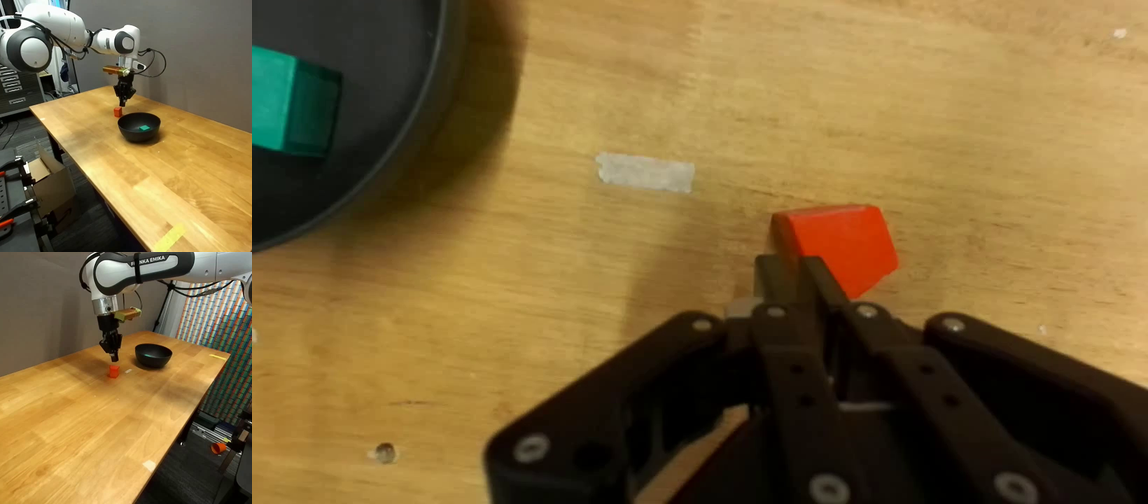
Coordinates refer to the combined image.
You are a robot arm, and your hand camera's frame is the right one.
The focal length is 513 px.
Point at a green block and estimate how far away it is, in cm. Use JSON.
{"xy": [293, 101], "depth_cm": 18.3}
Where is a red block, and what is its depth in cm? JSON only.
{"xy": [847, 241], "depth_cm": 18.4}
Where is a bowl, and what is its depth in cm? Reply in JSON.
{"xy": [388, 84], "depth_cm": 20.5}
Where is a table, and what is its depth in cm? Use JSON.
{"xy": [1021, 176], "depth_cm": 22.5}
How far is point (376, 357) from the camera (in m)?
0.22
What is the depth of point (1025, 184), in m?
0.23
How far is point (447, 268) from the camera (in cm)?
22.1
